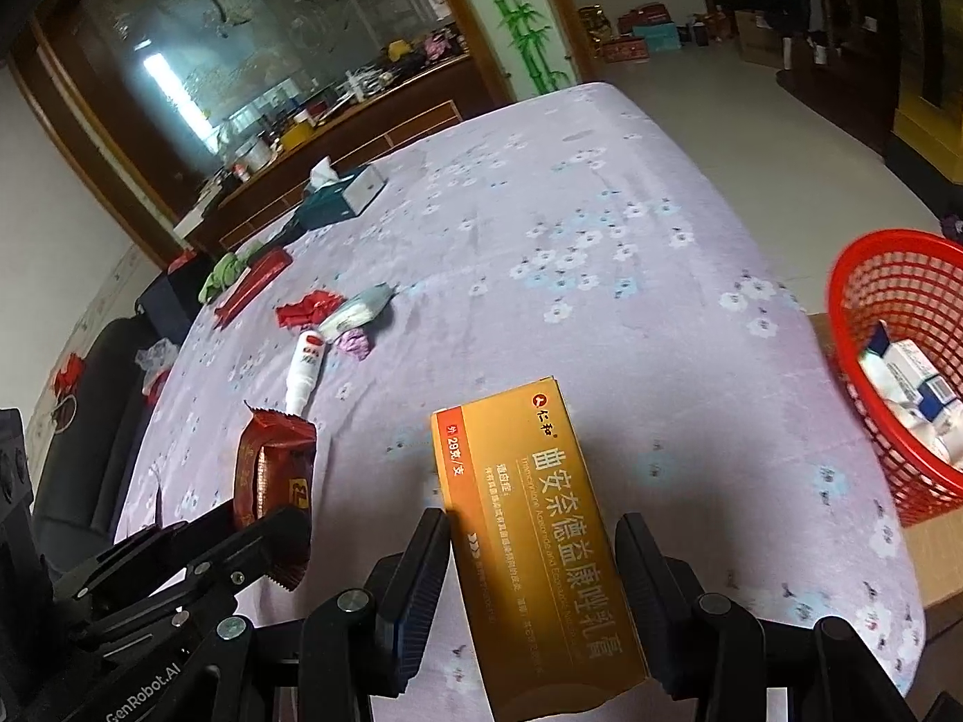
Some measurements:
**Camera distance of the tissue box at x=336, y=202? Tell me briefly.**
Around 553 mm.

**dist the orange box at x=555, y=639 to the tissue box at x=336, y=202? Tell me briefly.**
Roughly 665 mm.

**Would a 20 mm slot accommodate the orange box at x=555, y=639 widthwise?**
No.

**What's the depth to the orange box at x=555, y=639? Tell me briefly.**
103 mm, roughly.

